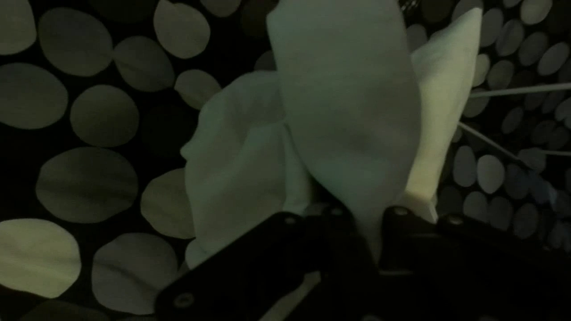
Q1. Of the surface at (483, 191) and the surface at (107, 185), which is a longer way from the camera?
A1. surface at (483, 191)

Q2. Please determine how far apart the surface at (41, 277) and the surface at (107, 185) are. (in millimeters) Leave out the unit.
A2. 99

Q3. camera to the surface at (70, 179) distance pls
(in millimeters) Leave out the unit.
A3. 287

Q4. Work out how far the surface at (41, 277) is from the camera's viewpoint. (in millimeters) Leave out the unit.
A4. 291

